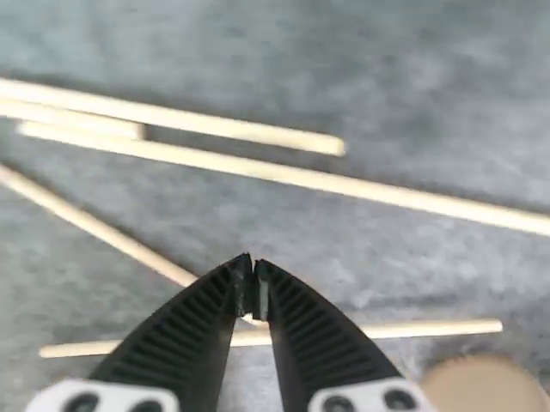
Q: What's the camera's distance to the surface at (438,94) (millimeters)?
A: 119 mm.
Q: Which is more close to camera, the surface at (7,92) or the chopstick @ (394,328)?
A: The surface at (7,92).
Q: Looking at this photo, what's the depth of the surface at (152,94) (millimeters)?
A: 124 mm.
Q: Which object, the surface at (204,352) or the surface at (383,90), has more distance to the camera?
A: The surface at (383,90).
Q: How much farther into the scene does the surface at (142,300) lie than the surface at (294,109) (millimeters)?
A: 43 mm.
